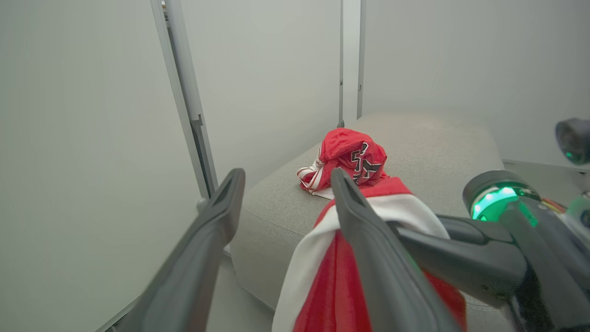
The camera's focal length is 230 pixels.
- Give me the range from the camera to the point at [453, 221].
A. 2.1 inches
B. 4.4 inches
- B
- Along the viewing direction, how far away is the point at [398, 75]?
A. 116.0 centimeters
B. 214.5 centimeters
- A
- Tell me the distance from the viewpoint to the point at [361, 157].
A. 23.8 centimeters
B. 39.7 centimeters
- B
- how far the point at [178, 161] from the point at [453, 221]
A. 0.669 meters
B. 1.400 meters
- A
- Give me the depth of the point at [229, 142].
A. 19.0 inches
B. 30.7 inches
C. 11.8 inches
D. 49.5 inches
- B
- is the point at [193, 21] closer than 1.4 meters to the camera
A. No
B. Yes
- B
